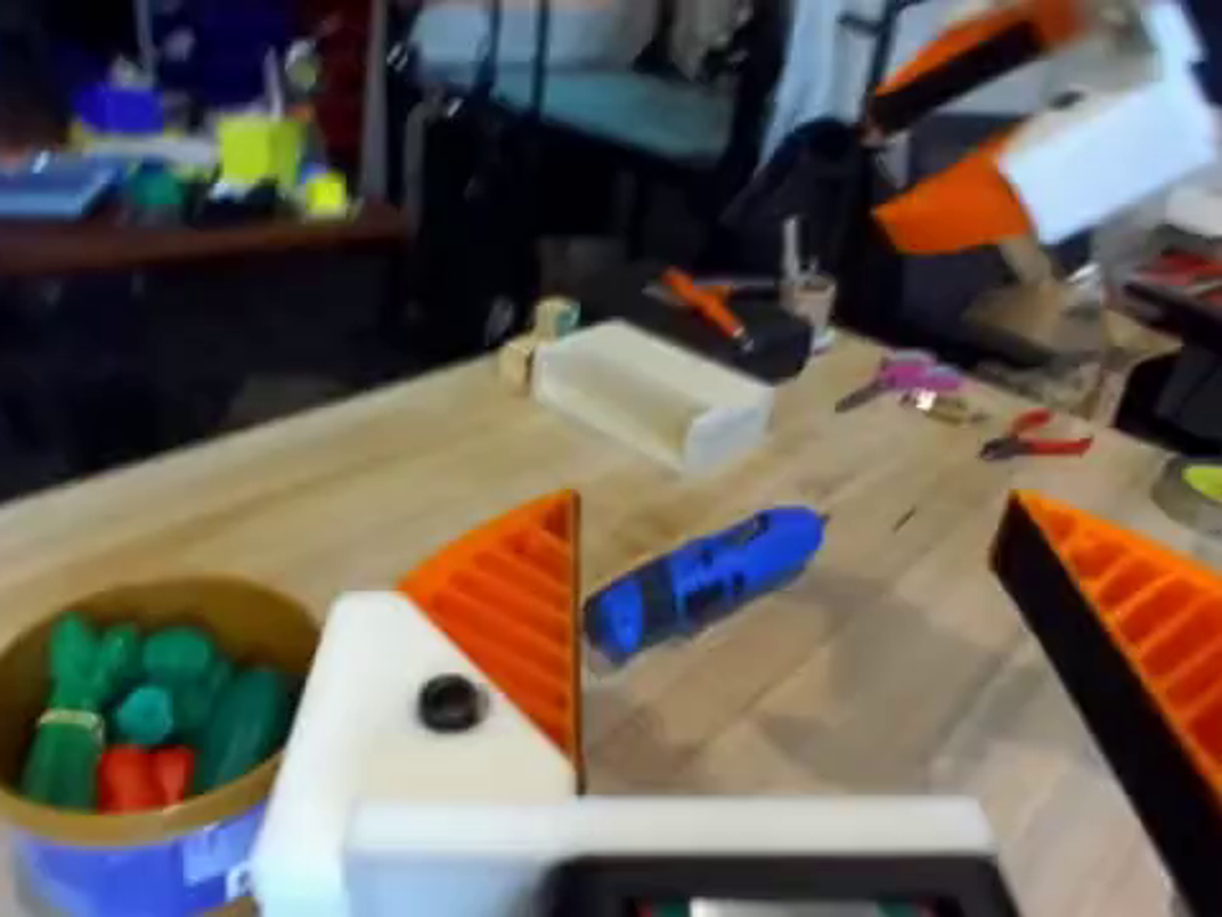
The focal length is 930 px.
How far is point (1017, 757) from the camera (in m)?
0.541
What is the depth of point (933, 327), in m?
1.920
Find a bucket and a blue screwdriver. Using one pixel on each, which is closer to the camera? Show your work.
Bucket: pixel (154, 862), depth ≈ 33.7 cm
Blue screwdriver: pixel (691, 587), depth ≈ 58.1 cm
Depths: 33.7 < 58.1
Closer: bucket
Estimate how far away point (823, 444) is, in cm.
86.2
